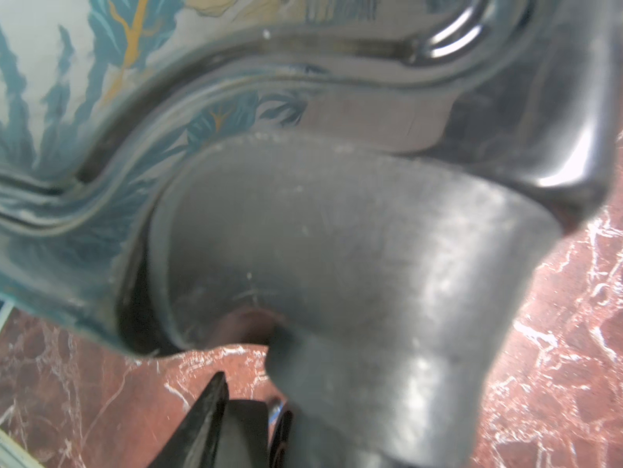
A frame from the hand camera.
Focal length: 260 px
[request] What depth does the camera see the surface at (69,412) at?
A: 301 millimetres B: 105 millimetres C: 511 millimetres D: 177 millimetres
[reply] A
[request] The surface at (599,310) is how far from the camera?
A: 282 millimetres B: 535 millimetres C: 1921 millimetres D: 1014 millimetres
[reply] A
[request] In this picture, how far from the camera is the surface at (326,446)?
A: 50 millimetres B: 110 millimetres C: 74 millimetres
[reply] A
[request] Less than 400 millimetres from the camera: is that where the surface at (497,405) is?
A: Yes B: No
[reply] A
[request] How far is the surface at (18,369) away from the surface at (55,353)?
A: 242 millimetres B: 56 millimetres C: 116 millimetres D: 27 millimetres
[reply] B
